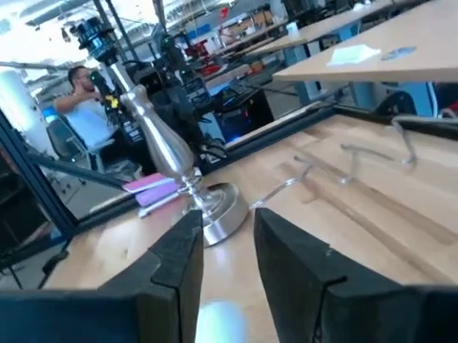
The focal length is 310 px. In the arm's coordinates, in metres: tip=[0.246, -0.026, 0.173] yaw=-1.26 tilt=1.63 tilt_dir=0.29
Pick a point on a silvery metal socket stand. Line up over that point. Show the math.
Silvery metal socket stand: at (218, 199)
Where the gripper would land: below the image
Error right in the image ≈ -0.046 m
Error up in the image ≈ 0.351 m
Image right, in the arm's axes = (cos(yaw), sin(yaw)) = (cos(-1.26), sin(-1.26)) = (0.306, -0.952)
Image up, in the arm's axes = (-sin(yaw), cos(yaw)) = (0.952, 0.306)
Move = error right × image right + error up × image up = -0.046 × (0.306, -0.952) + 0.351 × (0.952, 0.306) = (0.320, 0.151) m
Target = tip + move = (0.246, -0.026) + (0.320, 0.151) = (0.566, 0.125) m
Length of the move = √(0.320² + 0.151²) = 0.354 m
Lined up already (within 0.02 m)? 0.354 ≥ 0.02, so no
